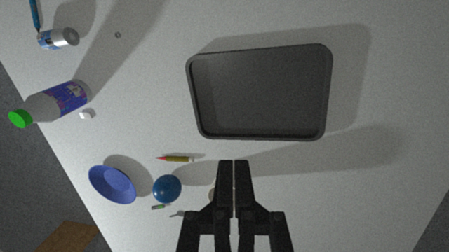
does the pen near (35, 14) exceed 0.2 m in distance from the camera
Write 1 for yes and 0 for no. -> 1
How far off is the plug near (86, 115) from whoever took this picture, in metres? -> It's about 0.480 m away.
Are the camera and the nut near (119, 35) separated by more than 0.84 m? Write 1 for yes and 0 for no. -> 0
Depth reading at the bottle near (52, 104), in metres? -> 0.376 m, roughly.
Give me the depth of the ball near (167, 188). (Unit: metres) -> Looks like 0.470 m.
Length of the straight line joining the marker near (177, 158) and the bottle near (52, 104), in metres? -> roughly 0.250 m
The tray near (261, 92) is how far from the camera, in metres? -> Roughly 0.363 m.
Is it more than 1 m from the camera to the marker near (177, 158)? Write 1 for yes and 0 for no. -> 0
